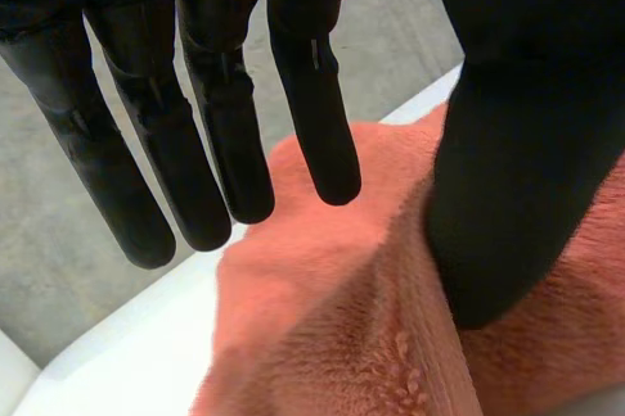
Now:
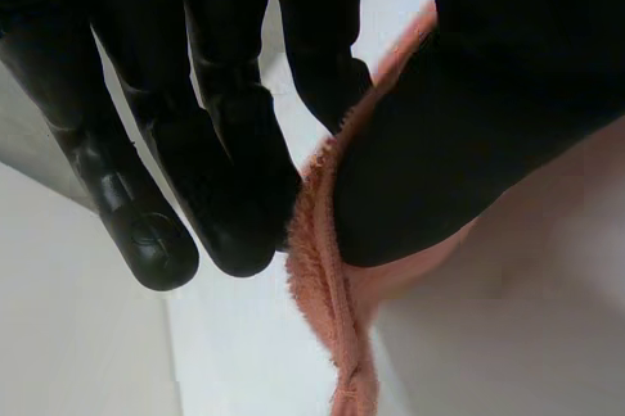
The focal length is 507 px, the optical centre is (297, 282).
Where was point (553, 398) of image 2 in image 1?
out of view
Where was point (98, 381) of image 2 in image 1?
out of view
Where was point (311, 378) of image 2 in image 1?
out of view
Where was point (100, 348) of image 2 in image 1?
out of view
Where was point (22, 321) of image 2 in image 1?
out of view
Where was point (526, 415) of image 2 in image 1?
out of view
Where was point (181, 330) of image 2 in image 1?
out of view
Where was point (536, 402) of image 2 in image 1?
out of view
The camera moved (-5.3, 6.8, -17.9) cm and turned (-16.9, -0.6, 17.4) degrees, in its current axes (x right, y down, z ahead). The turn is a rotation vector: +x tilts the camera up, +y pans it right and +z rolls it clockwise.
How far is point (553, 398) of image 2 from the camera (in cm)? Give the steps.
Match in image 1: out of view, so can't triangulate
Estimated depth ≈ 22.3 cm
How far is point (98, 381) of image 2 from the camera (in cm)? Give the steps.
Match in image 1: out of view, so can't triangulate
Estimated depth ≈ 45.2 cm
